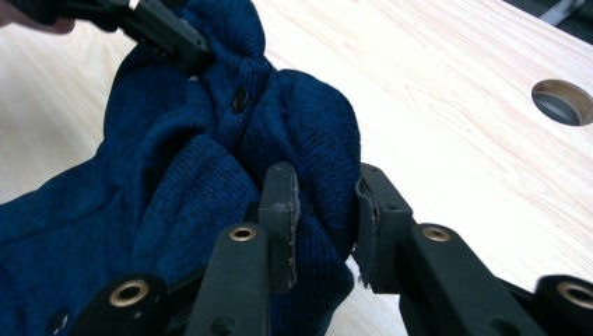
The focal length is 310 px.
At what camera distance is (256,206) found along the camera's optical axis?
0.080m

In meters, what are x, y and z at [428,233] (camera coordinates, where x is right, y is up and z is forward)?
(0.030, -0.015, 0.069)

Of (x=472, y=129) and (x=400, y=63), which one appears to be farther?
(x=400, y=63)

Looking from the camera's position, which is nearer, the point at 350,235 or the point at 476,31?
the point at 350,235

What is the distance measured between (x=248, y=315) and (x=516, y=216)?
22.2 cm

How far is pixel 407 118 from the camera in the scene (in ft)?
0.800

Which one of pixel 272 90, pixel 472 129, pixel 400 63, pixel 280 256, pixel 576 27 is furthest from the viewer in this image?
pixel 576 27

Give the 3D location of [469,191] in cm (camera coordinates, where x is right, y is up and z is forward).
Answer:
(12.2, -1.7, 21.3)

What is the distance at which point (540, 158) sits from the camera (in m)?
0.226

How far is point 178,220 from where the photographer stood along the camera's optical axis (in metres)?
0.098

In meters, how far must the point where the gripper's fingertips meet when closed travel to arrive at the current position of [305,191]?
0.024

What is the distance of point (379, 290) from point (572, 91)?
0.298 m

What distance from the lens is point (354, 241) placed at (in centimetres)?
9.1

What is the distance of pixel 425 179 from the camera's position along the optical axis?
218mm

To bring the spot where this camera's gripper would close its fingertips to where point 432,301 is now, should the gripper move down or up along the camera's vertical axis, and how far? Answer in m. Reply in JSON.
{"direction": "down", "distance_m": 0.018}

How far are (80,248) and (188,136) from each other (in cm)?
12.5

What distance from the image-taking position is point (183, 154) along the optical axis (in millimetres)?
99

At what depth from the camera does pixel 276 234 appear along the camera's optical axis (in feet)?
0.235

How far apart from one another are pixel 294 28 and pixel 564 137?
24.6 centimetres

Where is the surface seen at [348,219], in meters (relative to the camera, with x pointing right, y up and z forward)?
(0.015, -0.015, 0.087)

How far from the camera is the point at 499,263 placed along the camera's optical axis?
0.190 metres

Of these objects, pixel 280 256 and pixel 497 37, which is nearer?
pixel 280 256

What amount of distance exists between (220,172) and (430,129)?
19.5 centimetres

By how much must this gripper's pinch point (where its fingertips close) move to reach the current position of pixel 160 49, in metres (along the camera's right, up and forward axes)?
(-0.074, 0.063, 0.032)

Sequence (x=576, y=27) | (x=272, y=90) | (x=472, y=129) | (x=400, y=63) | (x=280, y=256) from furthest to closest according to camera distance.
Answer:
1. (x=576, y=27)
2. (x=400, y=63)
3. (x=472, y=129)
4. (x=272, y=90)
5. (x=280, y=256)

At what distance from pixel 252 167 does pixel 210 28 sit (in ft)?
0.275

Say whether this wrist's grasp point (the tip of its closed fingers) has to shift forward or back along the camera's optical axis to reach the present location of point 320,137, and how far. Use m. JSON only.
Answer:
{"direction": "back", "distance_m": 0.026}
